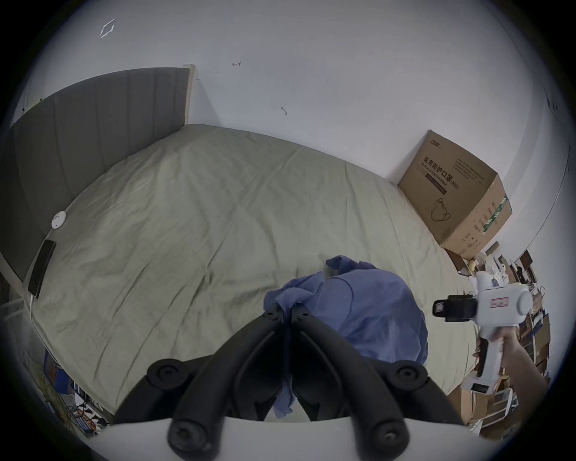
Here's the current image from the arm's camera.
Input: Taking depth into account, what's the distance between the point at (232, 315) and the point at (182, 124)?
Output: Roughly 105.7 centimetres in a straight line.
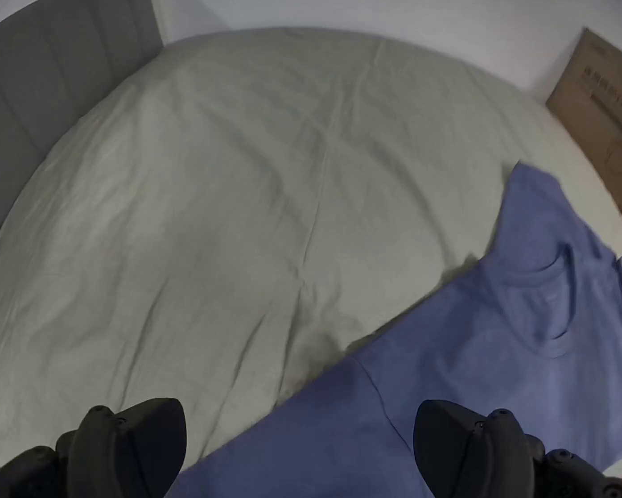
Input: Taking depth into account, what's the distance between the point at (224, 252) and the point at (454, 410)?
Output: Roughly 18.2 centimetres in a straight line.
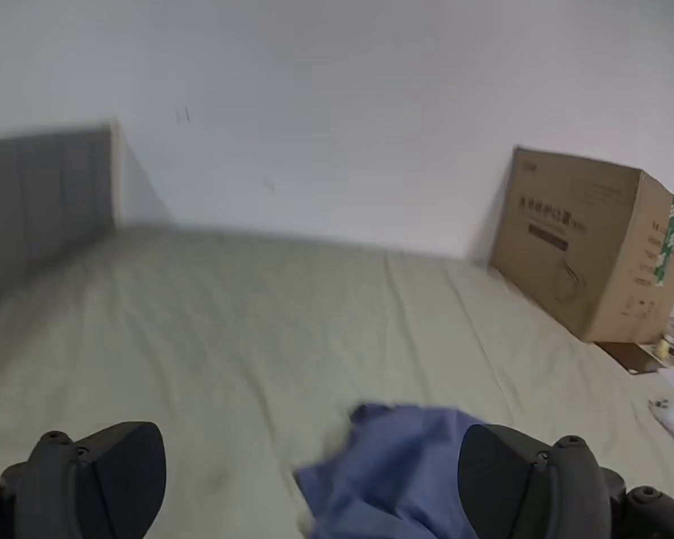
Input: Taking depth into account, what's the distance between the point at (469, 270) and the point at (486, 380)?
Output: Roughly 67.4 centimetres in a straight line.
